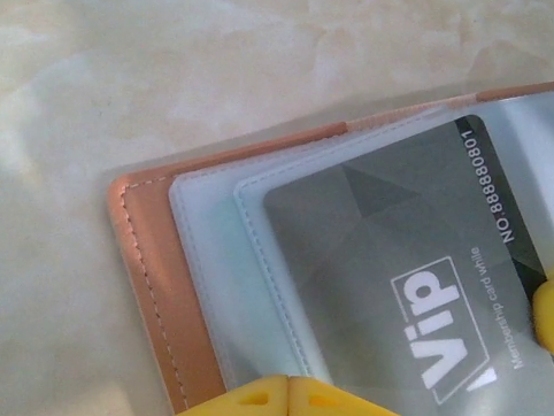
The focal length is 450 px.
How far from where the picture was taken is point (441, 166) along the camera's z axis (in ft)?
0.34

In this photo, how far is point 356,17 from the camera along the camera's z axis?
136mm

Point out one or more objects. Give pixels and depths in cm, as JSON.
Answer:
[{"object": "grey card", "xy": [418, 256], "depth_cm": 10.0}, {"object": "open wallet", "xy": [149, 267], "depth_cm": 9.5}]

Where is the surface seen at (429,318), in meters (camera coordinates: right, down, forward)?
(0.034, 0.024, 0.098)

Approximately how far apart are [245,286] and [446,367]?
0.156 ft

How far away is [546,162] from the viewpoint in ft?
0.39

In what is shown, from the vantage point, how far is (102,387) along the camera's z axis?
0.294ft

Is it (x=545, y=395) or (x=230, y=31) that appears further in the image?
(x=230, y=31)

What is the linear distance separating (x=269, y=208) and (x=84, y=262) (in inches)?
1.59

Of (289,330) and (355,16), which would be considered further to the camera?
(355,16)

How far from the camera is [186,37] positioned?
115mm

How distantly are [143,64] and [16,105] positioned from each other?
29mm

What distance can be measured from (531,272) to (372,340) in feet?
0.14

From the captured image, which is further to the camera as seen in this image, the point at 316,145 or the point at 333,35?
the point at 333,35

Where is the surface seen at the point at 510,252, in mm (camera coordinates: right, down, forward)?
(54, 10, 103)

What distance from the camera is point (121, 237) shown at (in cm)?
9.6

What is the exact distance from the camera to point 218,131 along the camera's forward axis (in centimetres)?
11.2

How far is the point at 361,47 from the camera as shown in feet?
0.44
